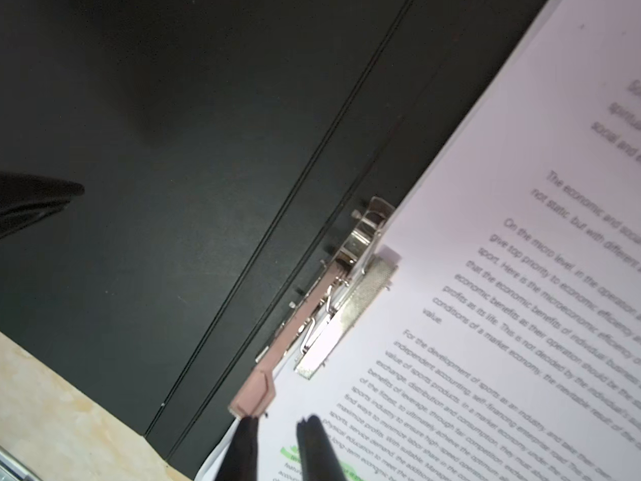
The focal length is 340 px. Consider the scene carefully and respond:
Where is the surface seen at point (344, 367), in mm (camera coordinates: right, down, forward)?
(11, 58, 168)

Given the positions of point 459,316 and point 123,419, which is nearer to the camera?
point 459,316

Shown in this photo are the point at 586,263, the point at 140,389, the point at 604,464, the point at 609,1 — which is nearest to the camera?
the point at 609,1

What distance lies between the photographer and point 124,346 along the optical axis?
188mm

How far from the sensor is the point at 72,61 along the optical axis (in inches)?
5.47

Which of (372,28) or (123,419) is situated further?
(123,419)

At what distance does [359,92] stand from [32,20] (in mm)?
146

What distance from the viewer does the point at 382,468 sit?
184 millimetres

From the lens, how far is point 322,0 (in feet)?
0.407

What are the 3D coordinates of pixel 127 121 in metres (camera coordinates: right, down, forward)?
(-0.088, -0.051, 0.145)

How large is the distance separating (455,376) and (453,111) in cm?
10.6

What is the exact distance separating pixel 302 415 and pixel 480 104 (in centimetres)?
15.6

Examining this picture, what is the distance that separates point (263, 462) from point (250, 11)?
213mm

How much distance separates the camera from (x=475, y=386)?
16.3cm

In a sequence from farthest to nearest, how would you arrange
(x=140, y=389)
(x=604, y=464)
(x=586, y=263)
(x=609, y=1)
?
(x=140, y=389), (x=604, y=464), (x=586, y=263), (x=609, y=1)

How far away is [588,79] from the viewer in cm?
12.3

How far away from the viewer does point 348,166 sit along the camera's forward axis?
0.142m

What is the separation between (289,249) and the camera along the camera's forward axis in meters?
0.156

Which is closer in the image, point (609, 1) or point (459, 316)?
point (609, 1)

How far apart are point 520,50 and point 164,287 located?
0.176 meters

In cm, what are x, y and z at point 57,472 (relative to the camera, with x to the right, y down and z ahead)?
(-20.3, 16.7, 23.8)

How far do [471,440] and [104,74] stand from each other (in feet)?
0.755

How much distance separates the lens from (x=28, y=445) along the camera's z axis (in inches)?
9.18
